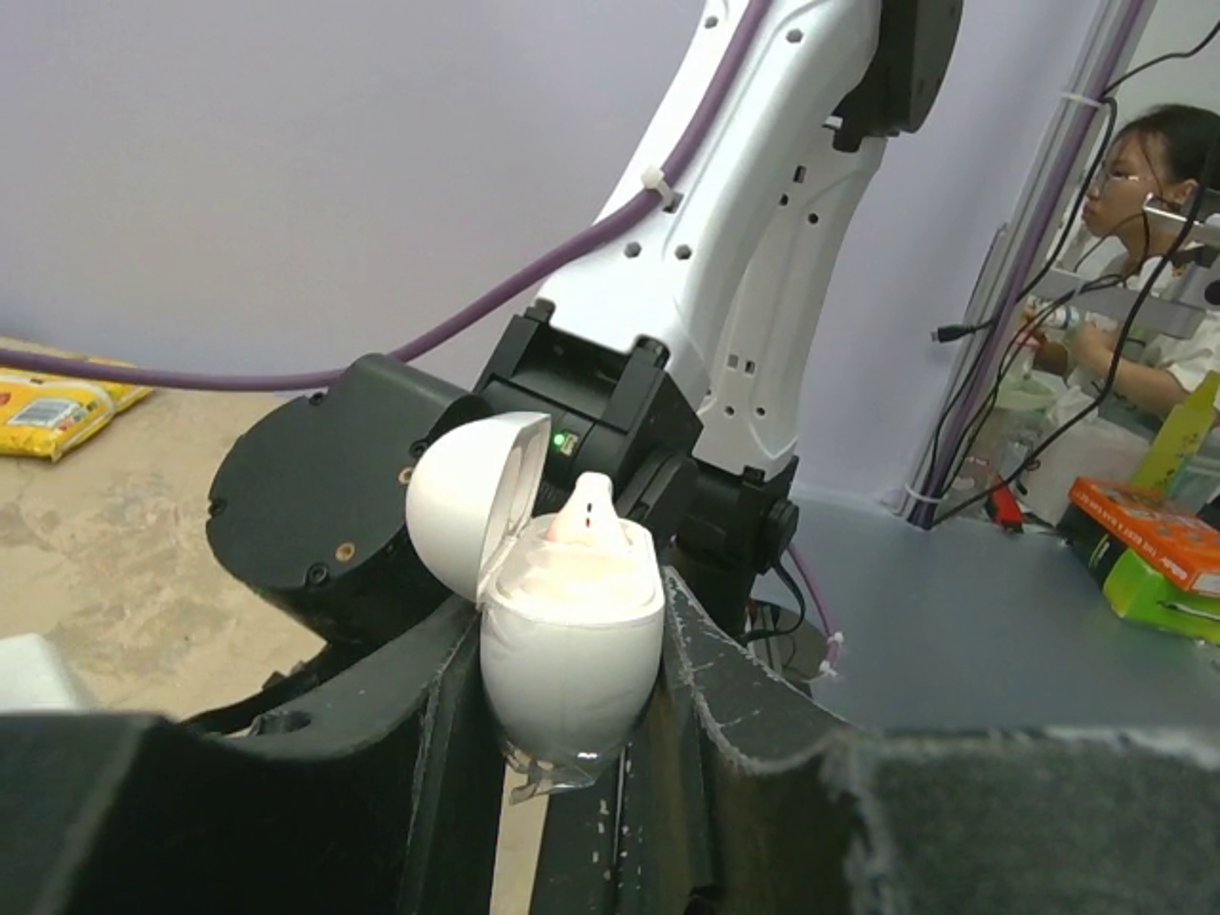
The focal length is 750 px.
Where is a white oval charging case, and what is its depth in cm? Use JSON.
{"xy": [574, 614], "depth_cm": 9.1}
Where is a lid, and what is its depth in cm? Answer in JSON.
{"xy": [471, 490], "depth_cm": 9.6}
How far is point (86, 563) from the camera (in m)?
0.471
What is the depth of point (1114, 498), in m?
0.758
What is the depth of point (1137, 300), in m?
0.697
